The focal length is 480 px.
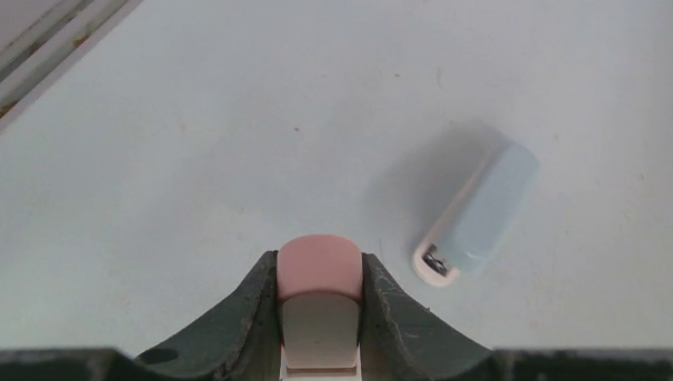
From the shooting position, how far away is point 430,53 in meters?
0.377

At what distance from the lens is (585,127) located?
0.383 m

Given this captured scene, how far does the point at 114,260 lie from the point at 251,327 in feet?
0.702

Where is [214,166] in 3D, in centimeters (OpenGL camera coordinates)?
(-7.8, 1.5, -30.4)

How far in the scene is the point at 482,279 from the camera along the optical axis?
1.030ft

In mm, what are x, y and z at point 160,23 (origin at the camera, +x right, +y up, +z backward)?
(-124, 117, -336)

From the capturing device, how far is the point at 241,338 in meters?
0.082

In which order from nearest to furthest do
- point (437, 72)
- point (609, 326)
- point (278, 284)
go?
point (278, 284) → point (609, 326) → point (437, 72)

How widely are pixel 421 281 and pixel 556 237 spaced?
0.110 meters

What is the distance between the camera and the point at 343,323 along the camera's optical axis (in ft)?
0.395

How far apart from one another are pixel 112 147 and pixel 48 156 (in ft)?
0.121

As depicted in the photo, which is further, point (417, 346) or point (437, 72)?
point (437, 72)

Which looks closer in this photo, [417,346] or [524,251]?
[417,346]

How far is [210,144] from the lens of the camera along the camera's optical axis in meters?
0.309

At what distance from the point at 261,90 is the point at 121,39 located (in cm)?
10.0

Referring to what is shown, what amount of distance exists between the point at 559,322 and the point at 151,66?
321 millimetres

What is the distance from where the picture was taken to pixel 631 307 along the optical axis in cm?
33.0

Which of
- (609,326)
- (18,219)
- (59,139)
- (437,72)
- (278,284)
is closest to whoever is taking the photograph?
(278,284)

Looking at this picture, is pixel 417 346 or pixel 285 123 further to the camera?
pixel 285 123

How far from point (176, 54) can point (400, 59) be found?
16.4 cm

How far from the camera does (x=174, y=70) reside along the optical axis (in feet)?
1.063

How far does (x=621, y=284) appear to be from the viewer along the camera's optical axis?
0.335m

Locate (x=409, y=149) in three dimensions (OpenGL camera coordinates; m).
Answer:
(0.051, 0.029, -0.339)
